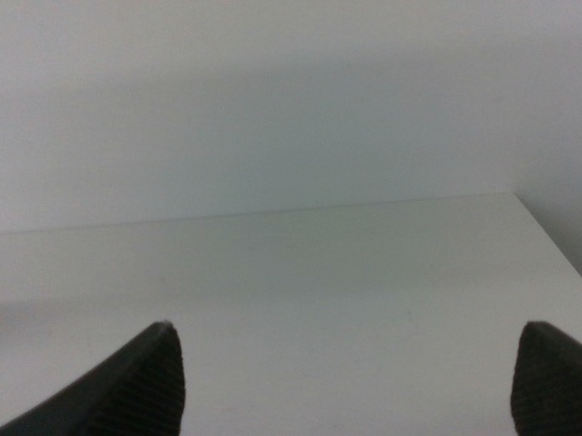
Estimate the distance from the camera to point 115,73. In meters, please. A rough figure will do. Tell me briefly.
0.61m or so.

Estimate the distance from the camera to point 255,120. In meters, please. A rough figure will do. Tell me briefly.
0.62m or so.

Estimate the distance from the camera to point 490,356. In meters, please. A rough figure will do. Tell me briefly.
0.39m or so.

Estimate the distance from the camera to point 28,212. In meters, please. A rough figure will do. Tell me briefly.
0.69m or so.

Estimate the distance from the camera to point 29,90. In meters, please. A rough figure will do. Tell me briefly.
0.62m or so.

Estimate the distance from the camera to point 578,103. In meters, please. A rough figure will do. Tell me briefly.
0.60m or so.

